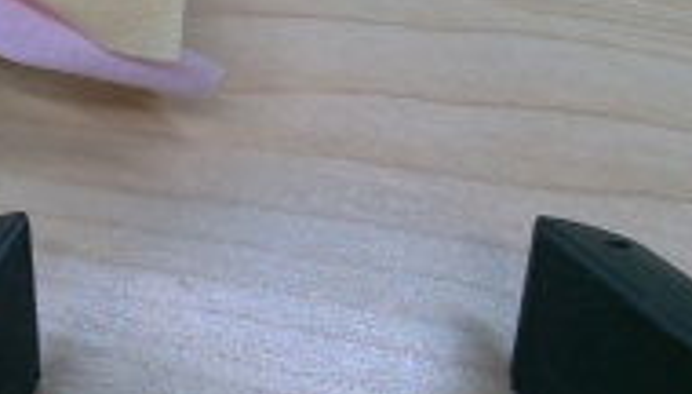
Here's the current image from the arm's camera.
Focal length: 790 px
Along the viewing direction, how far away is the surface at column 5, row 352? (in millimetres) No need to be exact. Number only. 76
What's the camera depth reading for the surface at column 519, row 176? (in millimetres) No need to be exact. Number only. 126
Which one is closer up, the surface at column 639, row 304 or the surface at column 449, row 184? surface at column 639, row 304
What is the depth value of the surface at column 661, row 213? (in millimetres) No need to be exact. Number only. 126
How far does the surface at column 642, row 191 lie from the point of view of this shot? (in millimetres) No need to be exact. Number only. 127
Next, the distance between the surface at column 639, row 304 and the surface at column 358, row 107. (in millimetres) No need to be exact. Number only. 64
